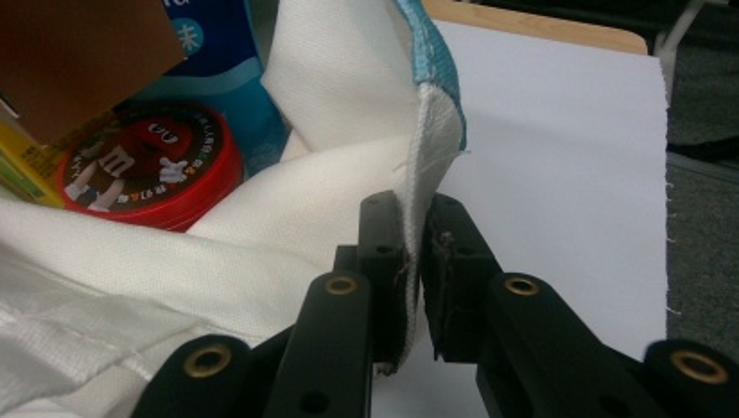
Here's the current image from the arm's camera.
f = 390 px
Q: Report the depth value at the red round tin at (142, 162). In m, please.
A: 0.142
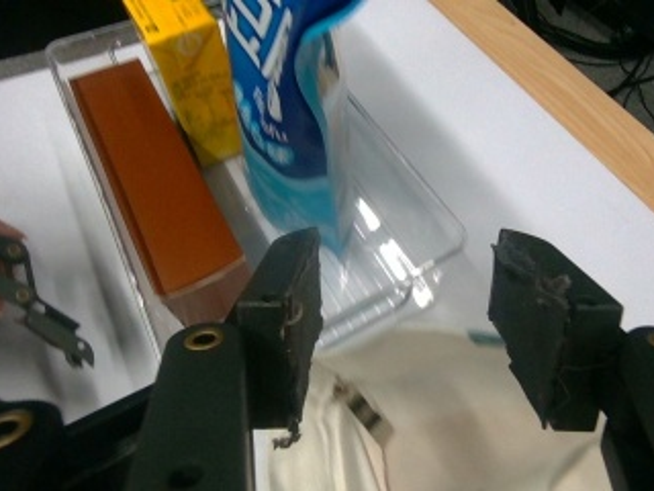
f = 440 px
Q: Report the depth value at the brown box at (158, 191). In m, please.
A: 0.262
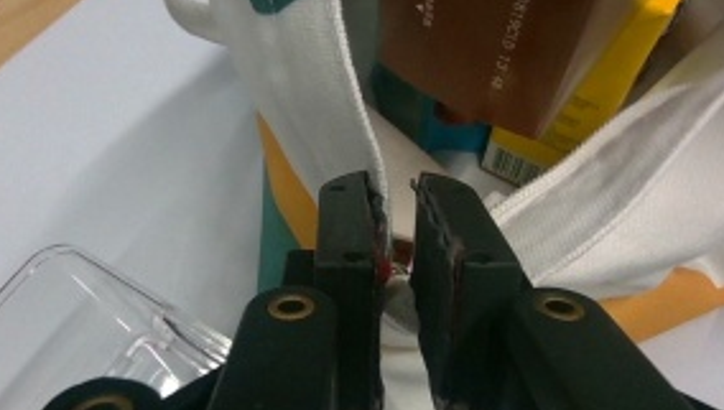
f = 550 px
Q: Report the depth value at pixel (225, 230). In m, please.
A: 0.250
